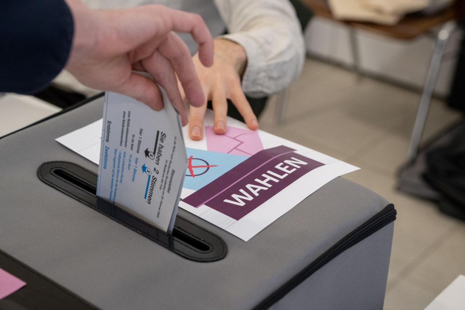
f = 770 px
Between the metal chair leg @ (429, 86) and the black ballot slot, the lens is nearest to the black ballot slot.
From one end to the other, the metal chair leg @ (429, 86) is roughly 0.40 m.
